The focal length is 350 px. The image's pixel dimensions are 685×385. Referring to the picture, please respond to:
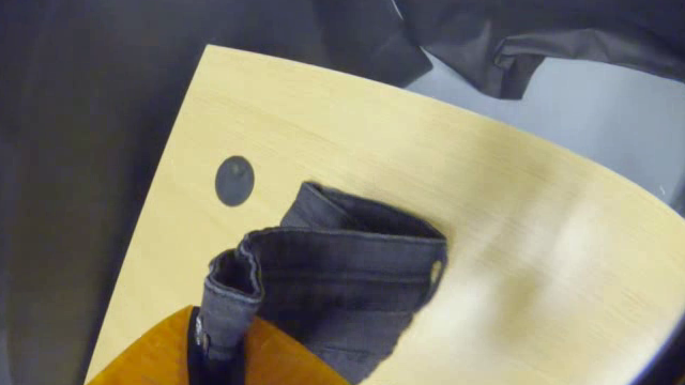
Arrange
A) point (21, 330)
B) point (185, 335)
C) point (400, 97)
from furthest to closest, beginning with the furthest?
point (21, 330)
point (400, 97)
point (185, 335)

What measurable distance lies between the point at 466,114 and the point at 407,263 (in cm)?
12.9

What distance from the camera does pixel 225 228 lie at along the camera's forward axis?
1.171 feet

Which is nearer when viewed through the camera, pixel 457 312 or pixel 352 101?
pixel 457 312

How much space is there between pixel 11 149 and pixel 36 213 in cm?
10.4

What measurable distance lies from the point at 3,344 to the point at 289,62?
65.7 cm

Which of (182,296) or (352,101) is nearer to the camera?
(352,101)

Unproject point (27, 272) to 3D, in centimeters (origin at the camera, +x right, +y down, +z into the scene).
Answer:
(-40.2, 14.0, 30.2)

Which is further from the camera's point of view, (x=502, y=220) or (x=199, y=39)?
(x=199, y=39)

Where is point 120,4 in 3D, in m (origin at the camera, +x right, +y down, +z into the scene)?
(-0.235, -0.252, 0.277)

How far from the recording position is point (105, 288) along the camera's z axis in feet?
1.47

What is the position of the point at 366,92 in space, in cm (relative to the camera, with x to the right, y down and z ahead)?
(2.5, -9.6, 29.0)

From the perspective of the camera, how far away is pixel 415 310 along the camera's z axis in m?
0.25

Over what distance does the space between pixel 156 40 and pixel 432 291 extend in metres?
0.43

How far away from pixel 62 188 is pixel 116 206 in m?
0.09

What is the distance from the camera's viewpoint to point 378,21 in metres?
0.72

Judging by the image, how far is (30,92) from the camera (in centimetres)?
23.2

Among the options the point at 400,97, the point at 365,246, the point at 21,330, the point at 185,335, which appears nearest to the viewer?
the point at 185,335

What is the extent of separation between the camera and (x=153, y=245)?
422 millimetres

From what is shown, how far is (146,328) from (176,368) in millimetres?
435

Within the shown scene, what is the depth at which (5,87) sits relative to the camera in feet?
0.67

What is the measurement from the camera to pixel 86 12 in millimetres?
247

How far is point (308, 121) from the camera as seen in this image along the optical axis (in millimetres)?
318
